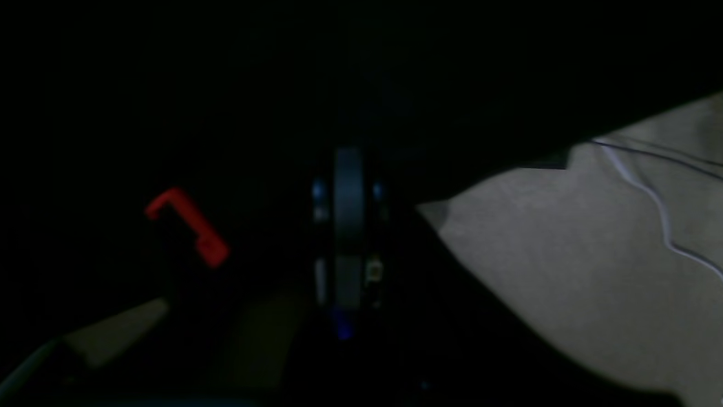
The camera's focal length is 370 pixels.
Q1. In terms of distance to the camera, which is greater: the red clamp at column 194, row 218 or the spot at column 666, row 380?
A1. Looks like the red clamp at column 194, row 218.

Q2. What depth does the camera see the spot at column 606, row 180 at? Round it.
A2. The depth is 0.15 m.

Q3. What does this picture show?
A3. It is a very dark close-up of mostly black shapes, with a small red object on the left and a pale grey surface with thin cables on the right.

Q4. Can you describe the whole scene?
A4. Most of the view is in deep shadow, with a narrow, dimly lit upright object near the middle and a bright red piece to its left. At the right, a pale grey surface is visible, crossed by a white cable and a darker one. A small patch of lighter surface also shows at the lower left.

Q5. The spot at column 710, row 355 closer than 0.068 m to the lens?
A5. No

Q6. Between the spot at column 508, row 192 and the spot at column 676, row 107, which is further from where the shot was taken?
A6. The spot at column 508, row 192.

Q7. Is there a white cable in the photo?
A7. Yes, on the right.

